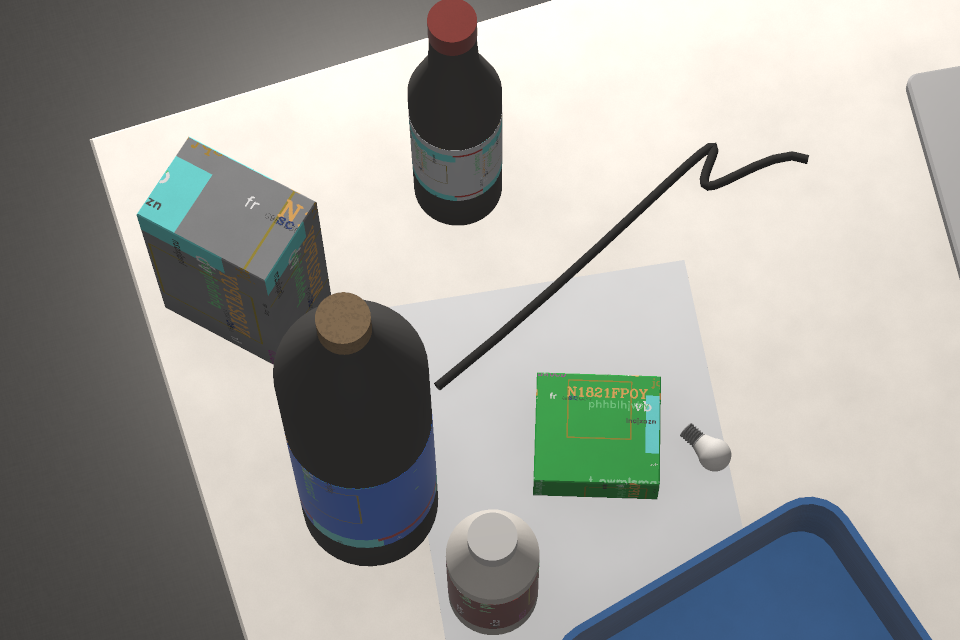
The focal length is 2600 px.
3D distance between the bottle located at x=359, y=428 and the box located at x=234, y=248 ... 0.20 m.
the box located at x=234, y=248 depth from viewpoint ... 1.59 m.
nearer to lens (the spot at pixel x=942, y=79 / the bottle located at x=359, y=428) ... The bottle located at x=359, y=428.
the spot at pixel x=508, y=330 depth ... 1.72 m.
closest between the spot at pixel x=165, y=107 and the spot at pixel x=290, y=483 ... The spot at pixel x=290, y=483.
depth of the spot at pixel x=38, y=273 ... 2.75 m.
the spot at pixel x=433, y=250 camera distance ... 1.75 m.
